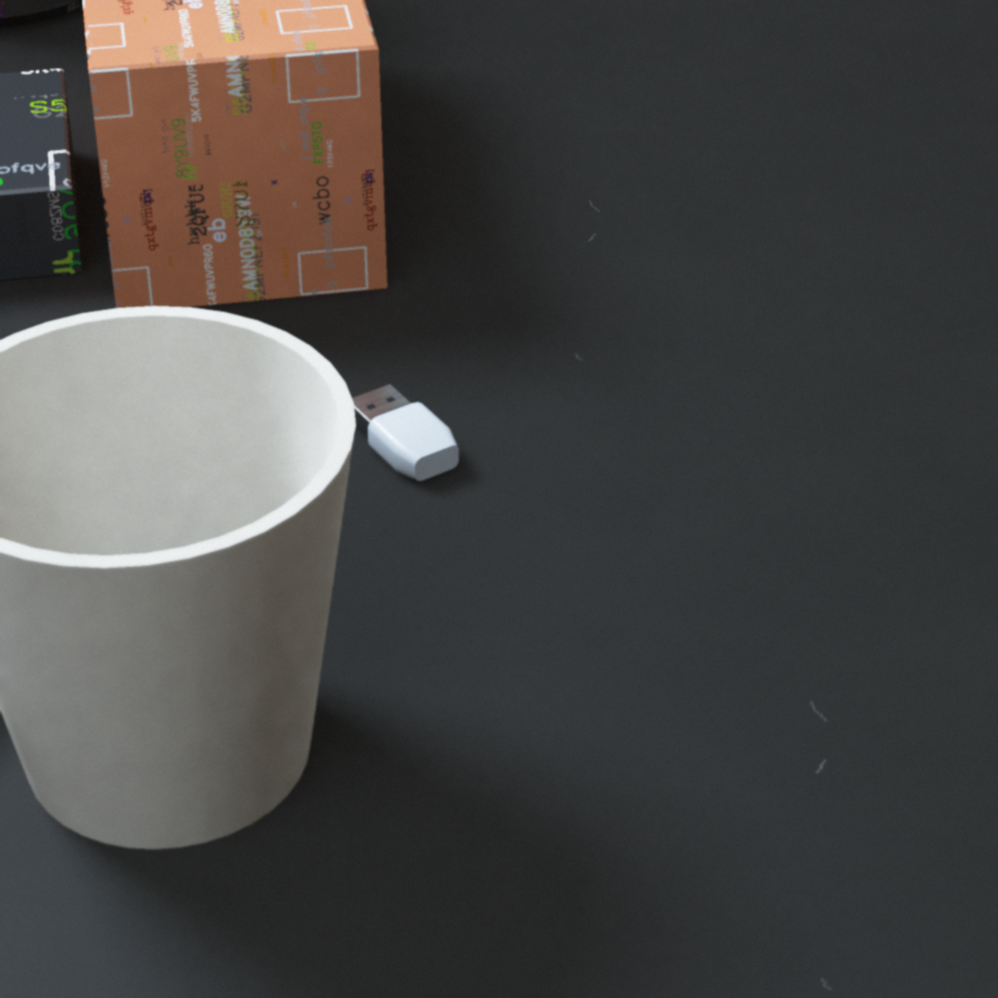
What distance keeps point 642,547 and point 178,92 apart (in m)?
0.156

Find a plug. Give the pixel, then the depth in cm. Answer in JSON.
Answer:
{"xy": [405, 433], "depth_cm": 55.1}

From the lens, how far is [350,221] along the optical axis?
60.1 centimetres

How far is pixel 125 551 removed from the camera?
486 millimetres

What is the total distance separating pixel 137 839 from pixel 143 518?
0.216 ft

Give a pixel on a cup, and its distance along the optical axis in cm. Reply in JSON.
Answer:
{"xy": [178, 638], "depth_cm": 41.7}

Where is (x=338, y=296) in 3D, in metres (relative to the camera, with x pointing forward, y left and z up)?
(0.613, 0.040, 0.051)

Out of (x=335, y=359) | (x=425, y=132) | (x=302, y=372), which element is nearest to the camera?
(x=302, y=372)

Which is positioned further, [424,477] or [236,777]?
[424,477]

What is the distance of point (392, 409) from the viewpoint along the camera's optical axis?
1.843 feet

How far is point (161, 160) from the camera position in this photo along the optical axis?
582 mm

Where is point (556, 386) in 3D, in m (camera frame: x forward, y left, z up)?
(0.581, -0.014, 0.027)

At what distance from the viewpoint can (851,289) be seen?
2.017ft

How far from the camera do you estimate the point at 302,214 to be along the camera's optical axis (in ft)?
1.960

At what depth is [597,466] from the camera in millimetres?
555

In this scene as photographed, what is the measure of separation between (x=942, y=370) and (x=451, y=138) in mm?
167

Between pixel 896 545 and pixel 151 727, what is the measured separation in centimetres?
18.1

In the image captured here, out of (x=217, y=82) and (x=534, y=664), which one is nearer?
(x=534, y=664)

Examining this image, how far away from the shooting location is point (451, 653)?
503 millimetres
